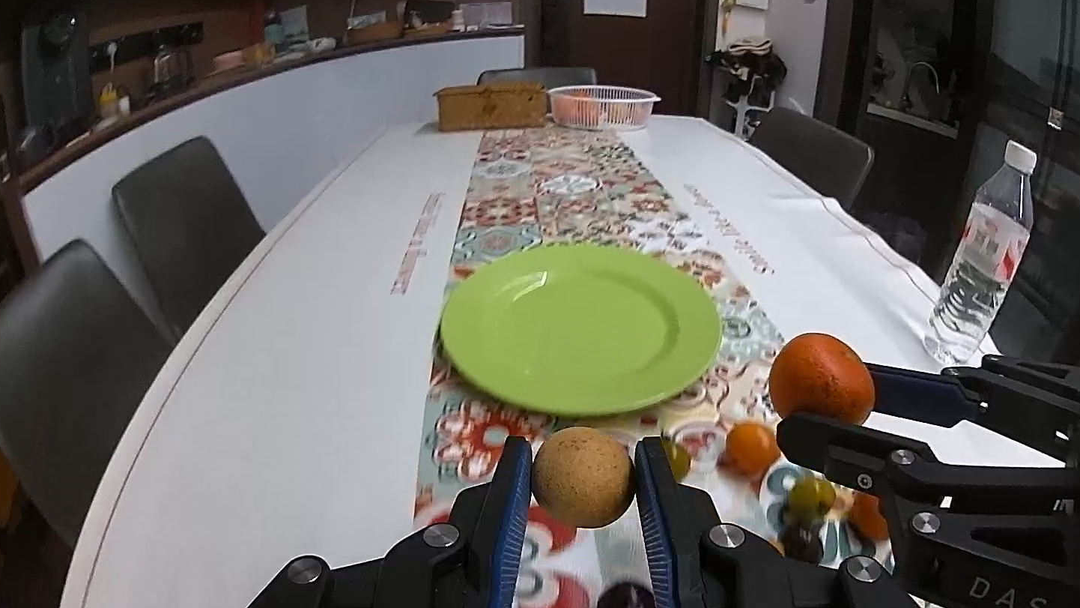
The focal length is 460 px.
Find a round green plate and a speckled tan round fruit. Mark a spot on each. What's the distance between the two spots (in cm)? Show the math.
Round green plate: at (581, 335), depth: about 36.3 cm
Speckled tan round fruit: at (581, 475), depth: about 10.9 cm
Gap in the image plane: about 3.3 cm
Depth gap = 36.3 - 10.9 = 25.4 cm
Total distance = sqrt(gap in the image plane^2 + depth gap^2) = sqrt(3.3^2 + 25.4^2) = 25.6 cm
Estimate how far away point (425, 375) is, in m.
0.328
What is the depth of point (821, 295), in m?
0.436
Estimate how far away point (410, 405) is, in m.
0.303
